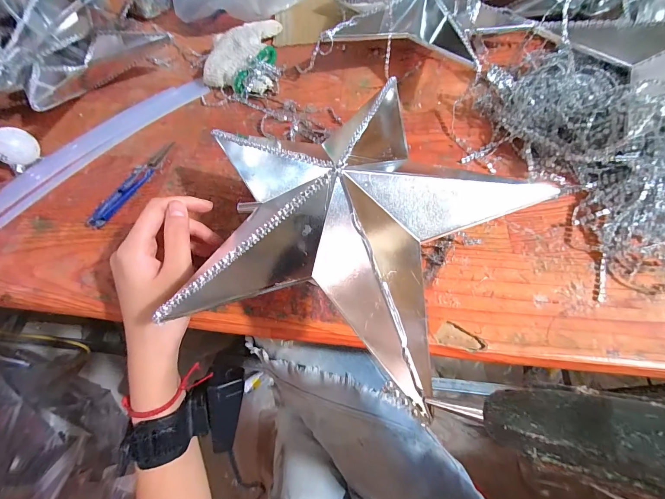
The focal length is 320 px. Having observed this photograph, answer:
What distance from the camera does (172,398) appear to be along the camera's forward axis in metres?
0.25

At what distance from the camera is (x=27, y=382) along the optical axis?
559mm

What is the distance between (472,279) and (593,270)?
0.10 metres

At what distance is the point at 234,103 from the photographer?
0.38m

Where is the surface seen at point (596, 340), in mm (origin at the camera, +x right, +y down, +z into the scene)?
(198, 68, 237)

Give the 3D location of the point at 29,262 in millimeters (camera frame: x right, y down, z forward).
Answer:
(-290, 13, 302)

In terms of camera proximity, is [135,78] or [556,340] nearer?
[556,340]

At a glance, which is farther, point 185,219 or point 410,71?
point 410,71

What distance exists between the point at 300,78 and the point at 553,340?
385 millimetres

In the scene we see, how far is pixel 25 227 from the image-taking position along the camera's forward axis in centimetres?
31.6

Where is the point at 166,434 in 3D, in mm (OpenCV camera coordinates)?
(-124, 138, 236)

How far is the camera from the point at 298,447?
1.217ft

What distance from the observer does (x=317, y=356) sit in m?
0.36

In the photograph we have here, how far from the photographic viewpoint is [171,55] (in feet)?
1.44

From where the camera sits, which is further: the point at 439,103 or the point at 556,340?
the point at 439,103

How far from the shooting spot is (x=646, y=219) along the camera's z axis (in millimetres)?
266

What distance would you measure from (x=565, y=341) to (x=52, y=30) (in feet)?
1.91

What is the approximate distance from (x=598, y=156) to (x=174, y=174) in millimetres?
413

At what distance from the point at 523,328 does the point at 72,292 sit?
383mm

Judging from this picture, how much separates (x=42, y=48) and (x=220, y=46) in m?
0.19

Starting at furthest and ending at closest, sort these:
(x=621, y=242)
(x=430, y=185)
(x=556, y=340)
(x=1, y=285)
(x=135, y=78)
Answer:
(x=135, y=78) > (x=1, y=285) > (x=621, y=242) > (x=556, y=340) > (x=430, y=185)

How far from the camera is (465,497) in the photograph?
1.053 feet

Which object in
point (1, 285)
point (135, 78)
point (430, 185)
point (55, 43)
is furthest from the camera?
point (135, 78)
